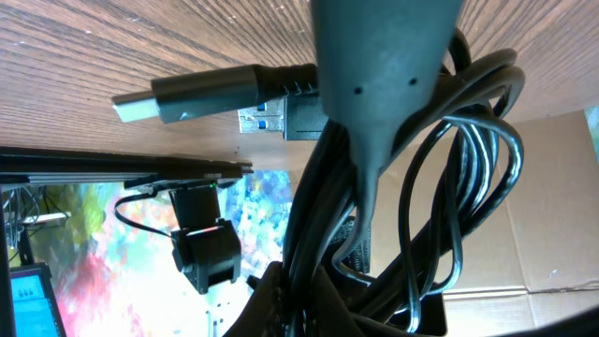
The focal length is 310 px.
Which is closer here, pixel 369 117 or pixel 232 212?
pixel 369 117

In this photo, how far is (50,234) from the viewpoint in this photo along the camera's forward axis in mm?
1372

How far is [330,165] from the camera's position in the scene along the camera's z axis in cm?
8.2

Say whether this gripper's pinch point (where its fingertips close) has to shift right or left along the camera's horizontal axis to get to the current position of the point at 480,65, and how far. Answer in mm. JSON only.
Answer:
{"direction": "right", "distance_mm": 52}

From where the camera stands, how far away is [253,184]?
3.518 feet

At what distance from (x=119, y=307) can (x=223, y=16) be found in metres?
1.476

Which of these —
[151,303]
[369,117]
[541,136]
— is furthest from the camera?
[151,303]

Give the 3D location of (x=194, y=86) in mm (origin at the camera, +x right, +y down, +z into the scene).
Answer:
(-31, -24, 89)

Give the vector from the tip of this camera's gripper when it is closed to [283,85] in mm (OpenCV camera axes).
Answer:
(-5, -61, 3)

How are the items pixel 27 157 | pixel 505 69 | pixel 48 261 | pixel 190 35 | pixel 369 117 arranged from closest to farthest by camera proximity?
1. pixel 369 117
2. pixel 505 69
3. pixel 190 35
4. pixel 27 157
5. pixel 48 261

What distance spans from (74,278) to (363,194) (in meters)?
1.673

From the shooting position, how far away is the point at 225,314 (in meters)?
0.449

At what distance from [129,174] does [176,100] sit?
11.46 inches

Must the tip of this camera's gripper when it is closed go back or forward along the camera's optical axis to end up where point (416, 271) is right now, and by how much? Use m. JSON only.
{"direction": "forward", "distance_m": 0.029}

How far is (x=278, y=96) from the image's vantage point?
0.102m

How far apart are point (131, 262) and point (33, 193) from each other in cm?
49.2

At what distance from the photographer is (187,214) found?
0.424 metres

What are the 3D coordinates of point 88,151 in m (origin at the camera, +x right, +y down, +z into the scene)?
(-0.194, -0.016, 0.276)

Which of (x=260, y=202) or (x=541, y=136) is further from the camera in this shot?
(x=260, y=202)

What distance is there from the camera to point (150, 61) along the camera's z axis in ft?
0.454

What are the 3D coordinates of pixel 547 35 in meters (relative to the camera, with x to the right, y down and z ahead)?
(0.162, -0.088, 0.197)

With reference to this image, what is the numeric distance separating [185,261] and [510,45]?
40.3 cm

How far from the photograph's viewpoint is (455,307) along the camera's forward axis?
0.803 metres

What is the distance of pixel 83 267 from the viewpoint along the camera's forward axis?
1310 millimetres

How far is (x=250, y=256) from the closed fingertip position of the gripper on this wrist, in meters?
1.026

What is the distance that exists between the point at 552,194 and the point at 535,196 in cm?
3.6

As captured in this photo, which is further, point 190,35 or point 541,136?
point 541,136
